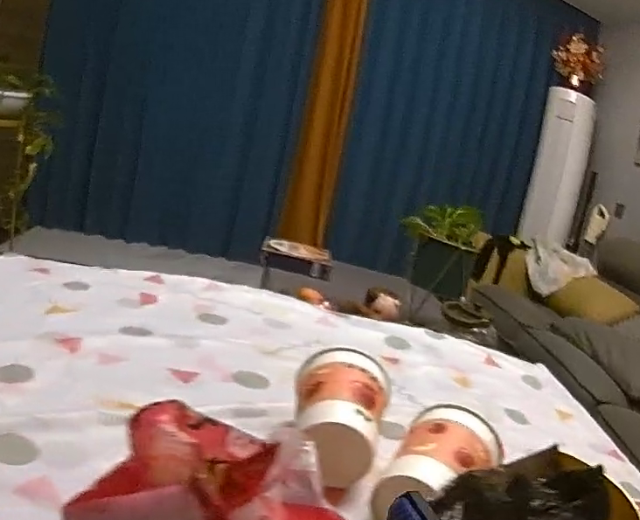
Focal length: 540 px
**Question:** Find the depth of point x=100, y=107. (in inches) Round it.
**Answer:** 118 in or so.

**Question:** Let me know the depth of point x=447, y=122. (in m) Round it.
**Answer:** 3.29 m, roughly.

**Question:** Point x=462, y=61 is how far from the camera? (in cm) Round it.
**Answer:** Somewhere near 321 cm.

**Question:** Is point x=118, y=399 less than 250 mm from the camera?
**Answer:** no

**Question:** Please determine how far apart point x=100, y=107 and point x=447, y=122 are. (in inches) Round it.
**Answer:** Looks like 84 in.

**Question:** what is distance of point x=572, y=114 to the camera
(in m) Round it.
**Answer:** Its depth is about 3.03 m.

